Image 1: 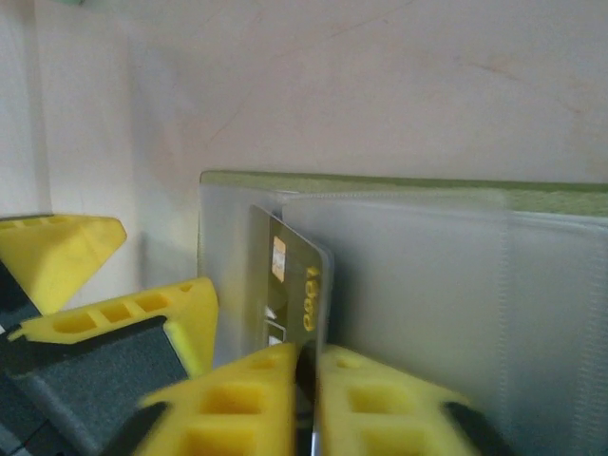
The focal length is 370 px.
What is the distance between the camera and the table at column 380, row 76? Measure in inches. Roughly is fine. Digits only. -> 4
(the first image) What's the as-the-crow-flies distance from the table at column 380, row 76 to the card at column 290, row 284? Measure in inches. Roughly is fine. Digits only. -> 2
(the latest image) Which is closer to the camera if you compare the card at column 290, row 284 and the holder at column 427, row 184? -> holder
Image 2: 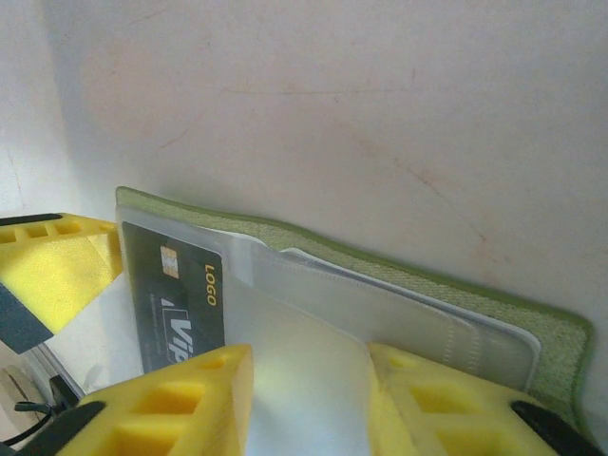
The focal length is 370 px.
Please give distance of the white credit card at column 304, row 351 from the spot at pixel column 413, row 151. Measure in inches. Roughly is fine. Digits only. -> 3
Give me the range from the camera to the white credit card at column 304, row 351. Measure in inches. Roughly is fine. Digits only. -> 5
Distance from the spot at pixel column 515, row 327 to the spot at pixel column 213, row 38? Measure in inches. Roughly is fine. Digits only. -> 5
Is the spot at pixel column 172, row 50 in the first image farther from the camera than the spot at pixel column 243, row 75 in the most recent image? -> yes
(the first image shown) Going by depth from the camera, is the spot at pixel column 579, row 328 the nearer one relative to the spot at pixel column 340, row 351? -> yes
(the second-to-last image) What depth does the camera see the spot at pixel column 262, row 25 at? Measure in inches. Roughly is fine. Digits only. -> 5
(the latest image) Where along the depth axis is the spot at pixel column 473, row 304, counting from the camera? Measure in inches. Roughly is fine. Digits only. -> 3
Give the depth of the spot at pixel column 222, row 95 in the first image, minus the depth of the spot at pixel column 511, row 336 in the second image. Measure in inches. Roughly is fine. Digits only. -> 3
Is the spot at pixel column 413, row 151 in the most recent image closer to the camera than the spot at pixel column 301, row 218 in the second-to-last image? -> yes
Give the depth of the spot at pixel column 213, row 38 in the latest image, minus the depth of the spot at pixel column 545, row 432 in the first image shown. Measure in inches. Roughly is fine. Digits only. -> 2
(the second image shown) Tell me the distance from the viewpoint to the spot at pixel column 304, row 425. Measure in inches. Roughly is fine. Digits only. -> 5
